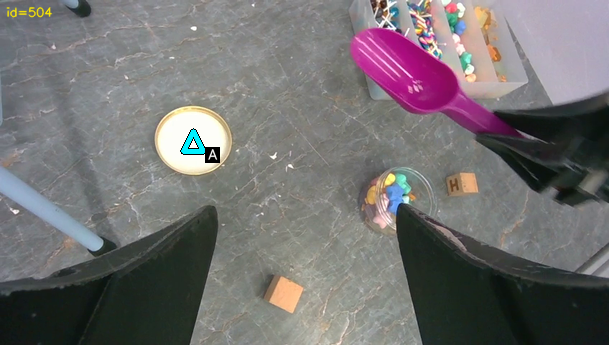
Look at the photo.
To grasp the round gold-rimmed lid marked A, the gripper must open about 3.4 inches.
